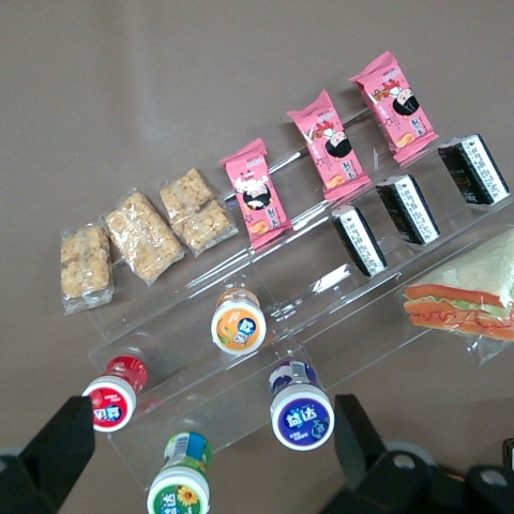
- Does reaching the sandwich mean moving the hand left or right? Answer in a sentence.
- The side of the gripper that the sandwich is on is the right.
- In the direction the fingers point, how far is the sandwich ahead of the jaws? Answer in a sentence.
- The axial distance from the jaws to the sandwich is 17.7 centimetres.
- Report the sandwich's offset above or below the gripper's aim line in the gripper's frame. Answer in a sentence.
- The up/down move of the end effector in its own frame that lines it up with the sandwich is 0.3 centimetres up.
